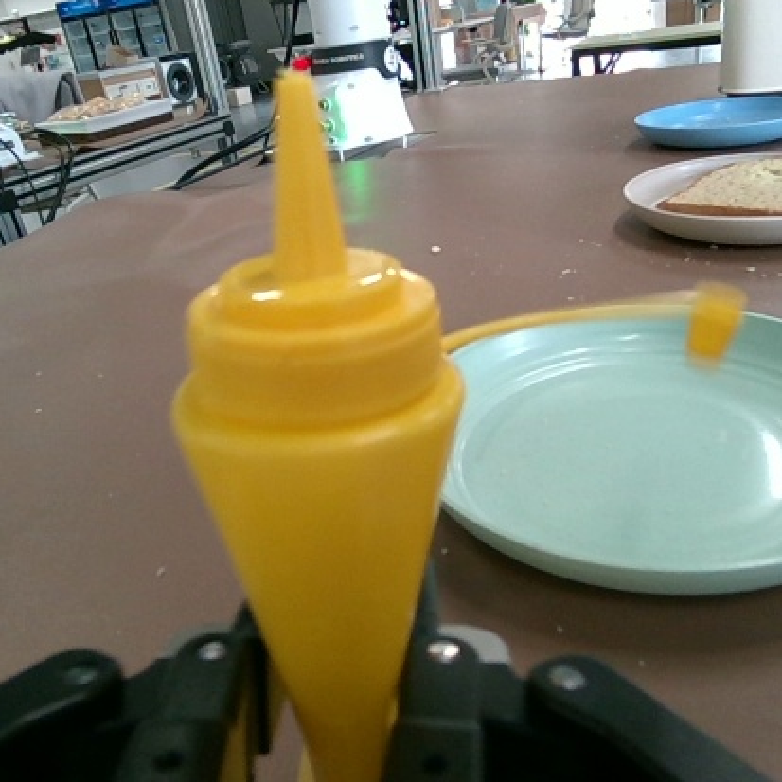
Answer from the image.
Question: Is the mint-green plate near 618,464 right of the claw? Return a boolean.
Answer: true

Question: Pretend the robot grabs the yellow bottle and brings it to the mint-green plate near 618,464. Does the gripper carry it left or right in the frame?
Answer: right

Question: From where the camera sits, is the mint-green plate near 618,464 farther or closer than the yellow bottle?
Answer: farther

